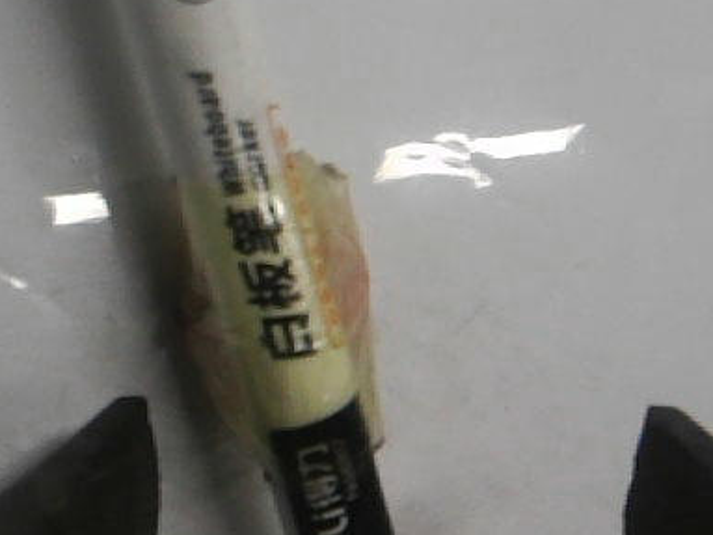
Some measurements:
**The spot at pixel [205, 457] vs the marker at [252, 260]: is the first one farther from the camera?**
yes

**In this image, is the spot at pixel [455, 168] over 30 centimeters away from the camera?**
no

